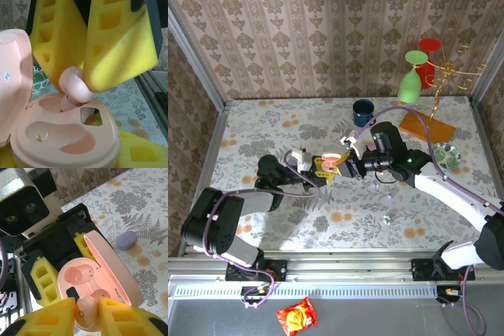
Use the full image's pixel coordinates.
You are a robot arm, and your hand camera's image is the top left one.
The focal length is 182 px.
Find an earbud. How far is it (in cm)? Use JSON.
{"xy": [74, 84], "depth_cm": 7.9}
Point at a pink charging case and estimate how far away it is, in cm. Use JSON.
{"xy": [67, 139], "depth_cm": 6.8}
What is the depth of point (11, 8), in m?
0.721
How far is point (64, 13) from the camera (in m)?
0.100
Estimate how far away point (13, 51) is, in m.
0.083
